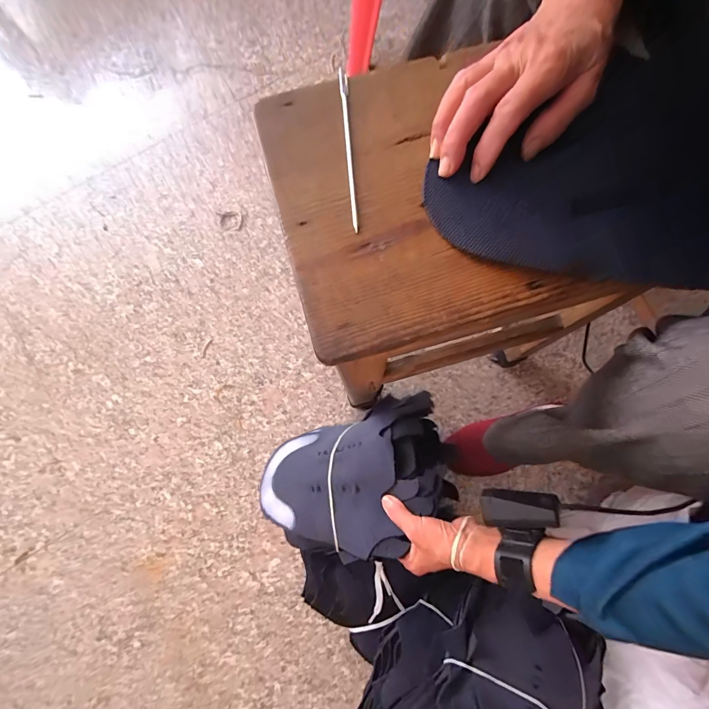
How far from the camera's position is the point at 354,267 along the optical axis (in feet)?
0.904

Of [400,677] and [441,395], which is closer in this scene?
[400,677]

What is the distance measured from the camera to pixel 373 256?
0.278 metres

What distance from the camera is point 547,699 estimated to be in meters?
0.374

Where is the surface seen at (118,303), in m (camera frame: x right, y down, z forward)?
(-0.455, -0.097, 0.734)

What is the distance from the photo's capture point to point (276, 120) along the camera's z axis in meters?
0.306

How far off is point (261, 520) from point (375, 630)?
0.820 ft

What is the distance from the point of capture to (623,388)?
0.274 metres

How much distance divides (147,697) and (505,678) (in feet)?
1.855

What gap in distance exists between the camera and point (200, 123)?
0.819 metres

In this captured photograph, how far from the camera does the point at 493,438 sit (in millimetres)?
480

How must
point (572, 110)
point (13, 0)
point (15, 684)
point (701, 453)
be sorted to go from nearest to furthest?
point (701, 453), point (572, 110), point (15, 684), point (13, 0)

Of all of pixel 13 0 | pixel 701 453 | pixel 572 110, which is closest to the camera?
pixel 701 453

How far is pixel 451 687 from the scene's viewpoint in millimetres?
375

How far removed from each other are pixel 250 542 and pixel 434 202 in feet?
1.977

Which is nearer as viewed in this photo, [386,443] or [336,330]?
[336,330]

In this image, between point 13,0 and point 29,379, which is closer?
point 29,379

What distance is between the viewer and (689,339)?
0.240m

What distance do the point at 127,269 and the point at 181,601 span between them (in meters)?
0.617

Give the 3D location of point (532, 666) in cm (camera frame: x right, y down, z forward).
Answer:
(20.0, 34.9, 38.8)

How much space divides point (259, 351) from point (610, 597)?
0.603 m

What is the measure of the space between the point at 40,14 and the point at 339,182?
3.710 ft

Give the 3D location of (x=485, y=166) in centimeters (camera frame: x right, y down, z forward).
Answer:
(9.6, -13.7, 27.4)
